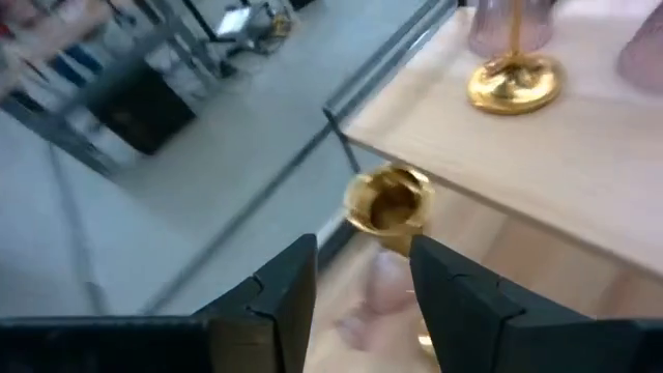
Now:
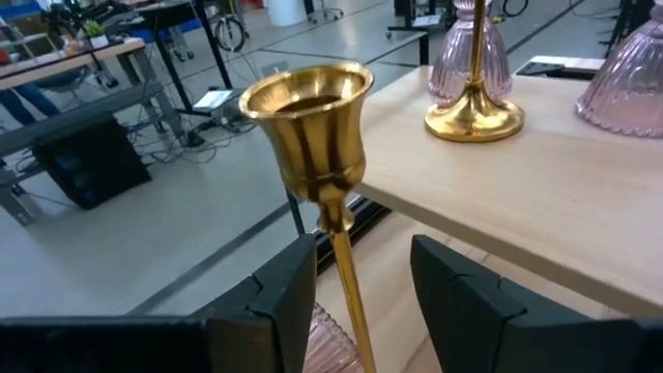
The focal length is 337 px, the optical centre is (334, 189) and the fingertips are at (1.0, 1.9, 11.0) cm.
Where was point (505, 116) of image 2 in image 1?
[543, 85]
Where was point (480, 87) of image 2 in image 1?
[520, 63]
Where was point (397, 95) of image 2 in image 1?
[439, 59]
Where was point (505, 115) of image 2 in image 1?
[543, 83]
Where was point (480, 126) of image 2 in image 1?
[517, 101]
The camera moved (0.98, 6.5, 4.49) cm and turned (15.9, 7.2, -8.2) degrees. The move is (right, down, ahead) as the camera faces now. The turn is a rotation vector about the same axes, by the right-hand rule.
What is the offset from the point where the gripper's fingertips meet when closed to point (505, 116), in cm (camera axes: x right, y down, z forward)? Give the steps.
Same point in image 1: (543, 85)
Lens distortion: small
Corrected for the turn = (543, 85) rotated by (-15.9, -7.2, 8.2) degrees = (488, 210)
Parallax in y = 210 - 116 = 94 px
Pixels from centre = 210 - 189 = 21 px
Depth = (focal length * move down - pixels from centre * move ahead) / parallax = (337 * 6.5 - 21 * 4.49) / 94 = (2190.5 - 94.29) / 94 = 2096.21 / 94 = 22.3 cm
Right of the camera = (x - centre x) * depth / focal length = (505 - 334) * 22.3 / 337 = 11.3 cm
Down from the camera = (y - centre y) * depth / focal length = (116 - 189) * 22.3 / 337 = -4.8 cm
From the fingertips = (right, down, depth) - fingertips = (11.3, -4.8, 22.3) - (1.0, 1.9, 11.0) = (10.3, -6.7, 11.3) cm
If I closed now, would that point be between the fingertips? no
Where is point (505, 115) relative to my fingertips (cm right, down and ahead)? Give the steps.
Same point in image 1: (543, 83)
Lens distortion: small
Corrected for the turn = (543, 83) rotated by (-15.9, -7.2, 8.2) degrees = (488, 208)
Parallax in y = 208 - 115 = 93 px
Pixels from centre = 208 - 189 = 19 px
Depth = (focal length * move down - pixels from centre * move ahead) / parallax = (337 * 6.5 - 19 * 4.49) / 93 = (2190.5 - 85.31) / 93 = 2105.19 / 93 = 22.6 cm
Right of the camera = (x - centre x) * depth / focal length = (505 - 334) * 22.6 / 337 = 11.5 cm
Down from the camera = (y - centre y) * depth / focal length = (115 - 189) * 22.6 / 337 = -5.0 cm
From the fingertips = (right, down, depth) - fingertips = (11.5, -5.0, 22.6) - (1.0, 1.9, 11.0) = (10.5, -6.9, 11.6) cm
If I closed now, would that point be between the fingertips? no
